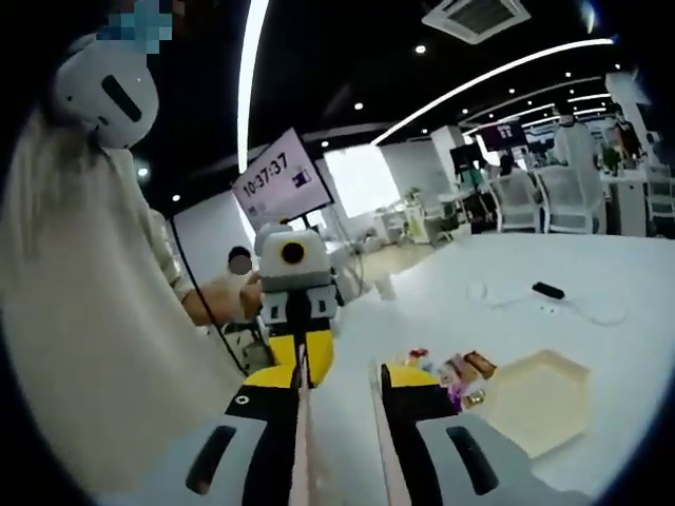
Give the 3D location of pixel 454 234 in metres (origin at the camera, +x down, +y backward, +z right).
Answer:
(-0.143, -1.070, 0.595)

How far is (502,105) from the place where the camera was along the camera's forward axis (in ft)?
11.14

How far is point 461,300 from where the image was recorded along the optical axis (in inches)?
23.95

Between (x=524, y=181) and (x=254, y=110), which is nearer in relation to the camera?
(x=524, y=181)

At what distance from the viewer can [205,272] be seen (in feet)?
12.79

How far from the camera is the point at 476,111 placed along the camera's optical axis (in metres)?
3.95

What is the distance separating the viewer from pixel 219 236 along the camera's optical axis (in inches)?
156.85

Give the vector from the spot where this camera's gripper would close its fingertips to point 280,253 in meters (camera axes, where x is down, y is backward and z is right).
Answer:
(-0.064, -0.101, -0.076)

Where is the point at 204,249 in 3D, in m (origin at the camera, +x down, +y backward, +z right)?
(-0.246, -3.887, -2.761)

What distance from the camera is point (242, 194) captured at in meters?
1.10

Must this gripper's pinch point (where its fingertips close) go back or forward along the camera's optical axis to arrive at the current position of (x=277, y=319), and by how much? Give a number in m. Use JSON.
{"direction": "forward", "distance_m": 0.067}

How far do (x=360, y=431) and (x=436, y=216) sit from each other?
383.7 cm

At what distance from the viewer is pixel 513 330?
386mm

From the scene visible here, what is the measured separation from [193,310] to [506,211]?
2403 millimetres

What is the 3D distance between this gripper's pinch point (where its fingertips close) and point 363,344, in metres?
0.52

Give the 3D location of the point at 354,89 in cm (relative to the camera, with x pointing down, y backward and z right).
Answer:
(-281.3, -283.9, 22.0)

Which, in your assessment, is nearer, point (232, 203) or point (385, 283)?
point (385, 283)

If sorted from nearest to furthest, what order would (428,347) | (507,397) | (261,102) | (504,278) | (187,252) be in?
(507,397), (428,347), (504,278), (261,102), (187,252)

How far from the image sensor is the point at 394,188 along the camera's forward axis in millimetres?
5407

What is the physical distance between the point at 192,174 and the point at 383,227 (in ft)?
13.43

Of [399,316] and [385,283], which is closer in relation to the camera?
[399,316]

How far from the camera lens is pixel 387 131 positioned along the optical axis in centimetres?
474.4

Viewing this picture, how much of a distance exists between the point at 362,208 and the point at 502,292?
4.86 meters

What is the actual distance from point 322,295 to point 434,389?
0.17 m

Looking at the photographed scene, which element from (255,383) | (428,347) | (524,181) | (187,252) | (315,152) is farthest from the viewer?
(315,152)

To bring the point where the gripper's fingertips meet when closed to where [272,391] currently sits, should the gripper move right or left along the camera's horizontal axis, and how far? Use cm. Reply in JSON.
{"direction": "left", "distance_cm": 4.1}

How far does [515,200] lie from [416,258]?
78.67 inches
